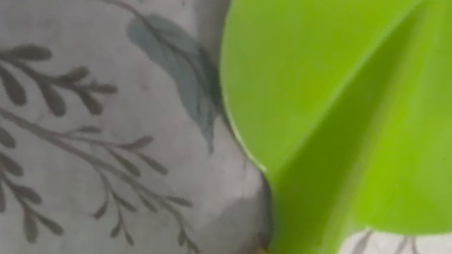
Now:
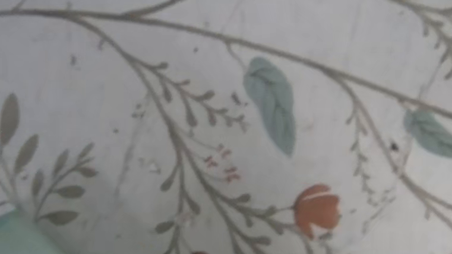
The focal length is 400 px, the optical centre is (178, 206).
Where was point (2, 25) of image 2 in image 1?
out of view
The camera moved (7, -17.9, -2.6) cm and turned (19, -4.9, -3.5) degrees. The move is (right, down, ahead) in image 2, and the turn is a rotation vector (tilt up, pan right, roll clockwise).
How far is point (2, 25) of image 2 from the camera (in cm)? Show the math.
In image 1: out of view, so can't triangulate
Estimated depth ≈ 9.8 cm
